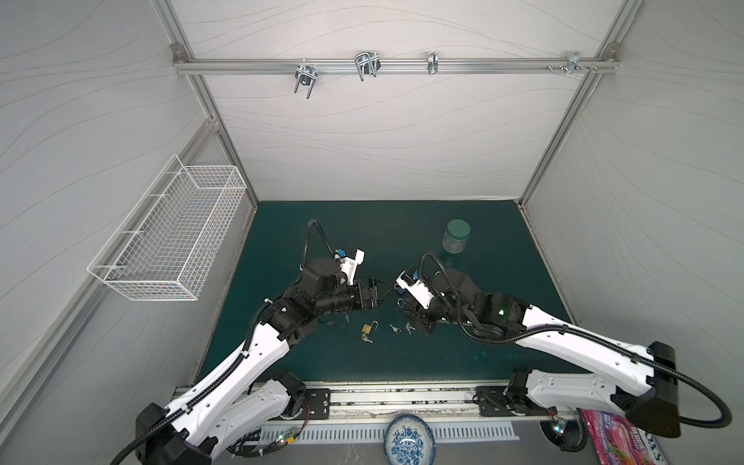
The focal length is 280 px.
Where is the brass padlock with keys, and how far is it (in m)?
(366, 329), 0.875 m
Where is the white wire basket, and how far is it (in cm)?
(167, 245), 69.8 cm
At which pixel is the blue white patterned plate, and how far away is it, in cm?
(408, 440), 69.6 cm
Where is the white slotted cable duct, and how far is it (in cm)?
(345, 432), 71.4 cm
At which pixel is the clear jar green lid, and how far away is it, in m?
(454, 240), 1.027 m
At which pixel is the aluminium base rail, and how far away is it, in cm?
(362, 401), 76.7 cm
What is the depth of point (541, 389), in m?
0.613
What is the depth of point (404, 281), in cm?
62.8
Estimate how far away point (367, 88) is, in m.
0.894
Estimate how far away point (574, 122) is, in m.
0.965
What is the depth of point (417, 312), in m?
0.625
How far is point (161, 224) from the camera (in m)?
0.694
